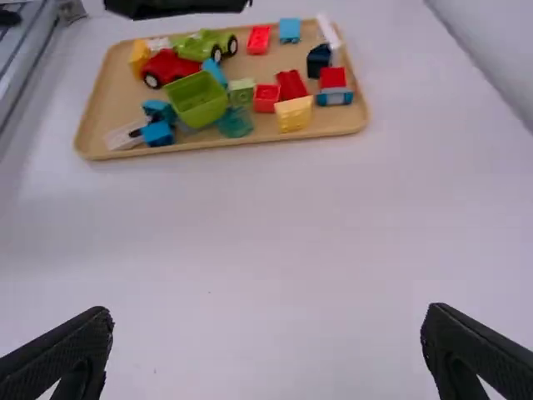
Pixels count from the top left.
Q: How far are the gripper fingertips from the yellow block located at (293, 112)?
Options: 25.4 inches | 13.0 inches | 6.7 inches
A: 13.0 inches
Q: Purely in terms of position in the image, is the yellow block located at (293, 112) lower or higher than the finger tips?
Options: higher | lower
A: higher
